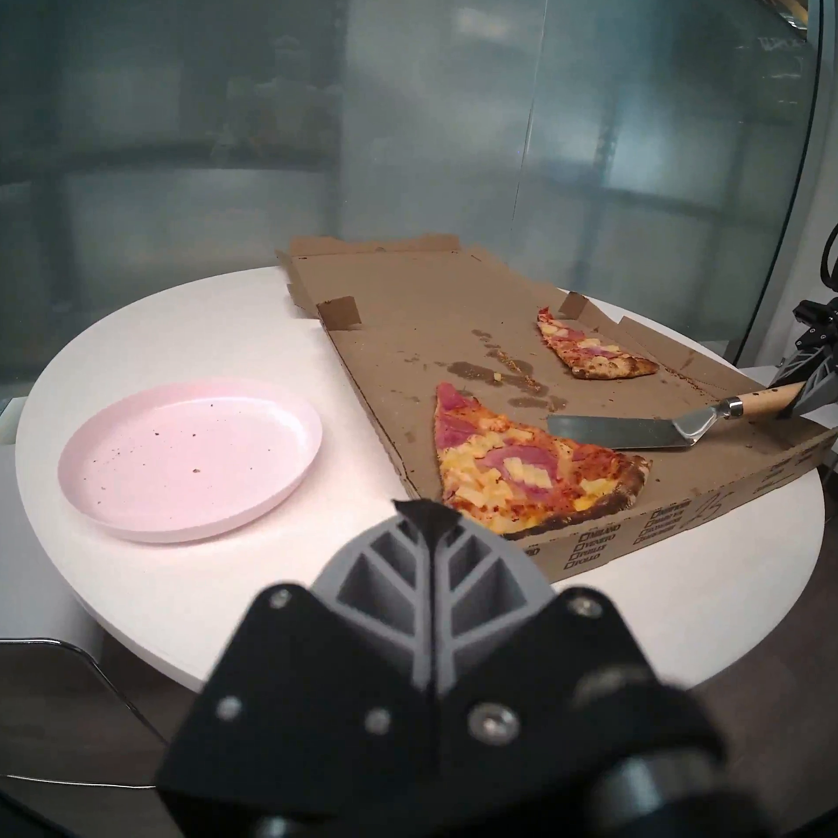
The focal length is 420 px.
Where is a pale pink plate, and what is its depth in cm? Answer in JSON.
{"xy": [181, 462], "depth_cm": 29.4}
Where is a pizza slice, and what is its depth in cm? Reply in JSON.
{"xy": [594, 359], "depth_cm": 50.5}
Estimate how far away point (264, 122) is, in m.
0.78
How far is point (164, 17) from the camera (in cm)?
60.7
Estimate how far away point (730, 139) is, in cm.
117.7
